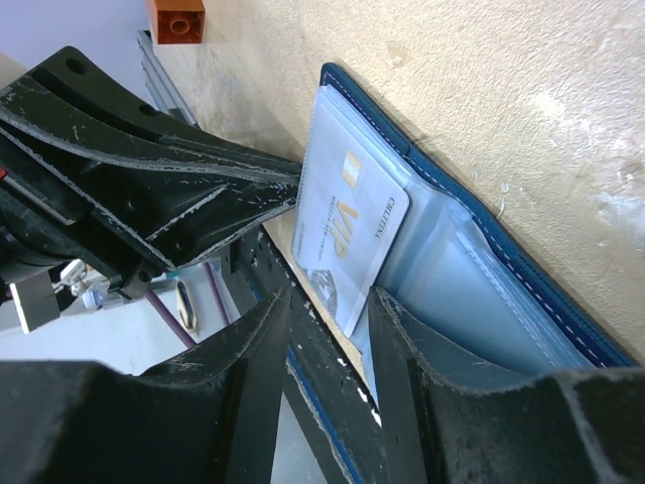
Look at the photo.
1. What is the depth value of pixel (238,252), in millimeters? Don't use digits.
Three hundred thirty-one millimetres.
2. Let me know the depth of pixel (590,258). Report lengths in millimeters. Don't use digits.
Eighty-three millimetres.
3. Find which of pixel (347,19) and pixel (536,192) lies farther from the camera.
Pixel (347,19).
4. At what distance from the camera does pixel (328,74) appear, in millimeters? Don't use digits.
One hundred forty-eight millimetres.
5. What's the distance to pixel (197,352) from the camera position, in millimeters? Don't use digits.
Eighty-five millimetres.
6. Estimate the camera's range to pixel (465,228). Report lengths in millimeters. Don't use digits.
One hundred five millimetres.
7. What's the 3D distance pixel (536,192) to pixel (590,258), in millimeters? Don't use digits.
Eighteen millimetres.
